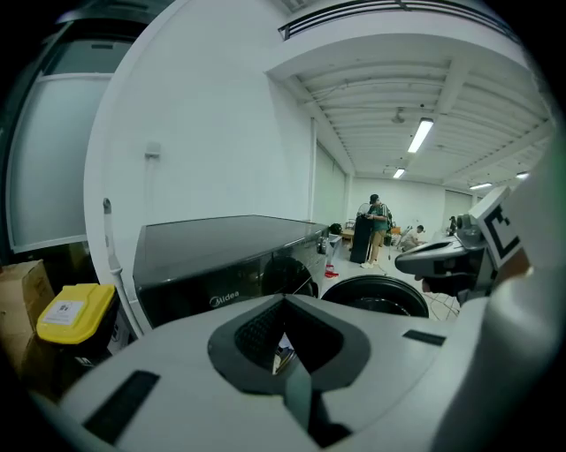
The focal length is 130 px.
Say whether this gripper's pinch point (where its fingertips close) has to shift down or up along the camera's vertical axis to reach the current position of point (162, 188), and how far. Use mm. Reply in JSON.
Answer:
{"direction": "up", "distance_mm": 284}

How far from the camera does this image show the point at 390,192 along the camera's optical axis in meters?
4.526

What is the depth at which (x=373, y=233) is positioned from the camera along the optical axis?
8.534 ft

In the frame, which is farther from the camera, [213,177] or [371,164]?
[371,164]

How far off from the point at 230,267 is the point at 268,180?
1.236 m

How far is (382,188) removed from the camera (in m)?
4.694

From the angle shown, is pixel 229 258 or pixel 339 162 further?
pixel 339 162

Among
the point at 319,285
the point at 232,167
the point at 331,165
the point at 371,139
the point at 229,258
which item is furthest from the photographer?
the point at 331,165

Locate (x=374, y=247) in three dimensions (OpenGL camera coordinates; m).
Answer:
(2.081, -0.407, -2.602)

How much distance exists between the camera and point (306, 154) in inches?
73.07

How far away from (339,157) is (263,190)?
11.224ft

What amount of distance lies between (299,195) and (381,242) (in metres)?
2.204

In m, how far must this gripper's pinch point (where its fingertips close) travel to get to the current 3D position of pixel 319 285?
0.478

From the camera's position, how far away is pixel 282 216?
157.7 centimetres

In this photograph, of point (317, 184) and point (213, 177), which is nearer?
point (213, 177)

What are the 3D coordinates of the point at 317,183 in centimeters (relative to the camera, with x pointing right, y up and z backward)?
(77.3, 99.4, -271.9)

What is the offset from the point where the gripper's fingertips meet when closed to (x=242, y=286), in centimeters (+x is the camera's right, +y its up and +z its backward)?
(-6.8, -3.7, -8.7)

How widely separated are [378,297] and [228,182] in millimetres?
1101

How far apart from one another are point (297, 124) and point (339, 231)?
3.478 meters

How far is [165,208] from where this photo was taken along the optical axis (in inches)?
24.48

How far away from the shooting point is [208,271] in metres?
0.156

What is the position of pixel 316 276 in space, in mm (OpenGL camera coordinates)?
(128, -173, -461)

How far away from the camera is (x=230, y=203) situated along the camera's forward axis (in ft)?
3.217

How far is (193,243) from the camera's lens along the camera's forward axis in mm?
245

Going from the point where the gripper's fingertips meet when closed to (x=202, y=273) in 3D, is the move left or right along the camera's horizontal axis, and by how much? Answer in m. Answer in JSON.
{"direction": "left", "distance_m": 0.107}

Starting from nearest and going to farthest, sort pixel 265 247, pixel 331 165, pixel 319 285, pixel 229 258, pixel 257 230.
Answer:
1. pixel 229 258
2. pixel 265 247
3. pixel 257 230
4. pixel 319 285
5. pixel 331 165

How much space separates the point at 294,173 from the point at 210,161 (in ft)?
3.686
